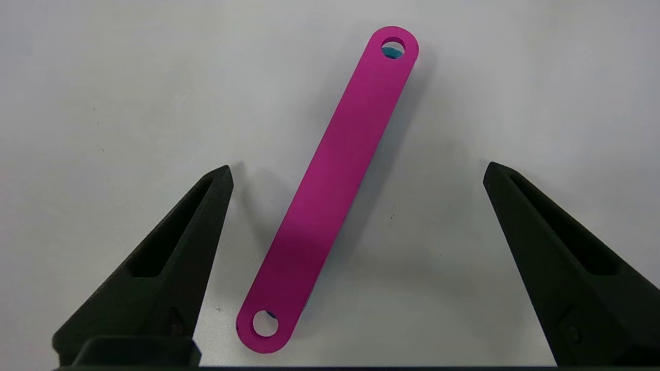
Input: how long the short pink strip is? Use inches. Return JSON.
Output: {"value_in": 5.2}
Input: How wide does the hand have to open to take the short pink strip? Use inches. Return JSON.
Output: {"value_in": 0.8}
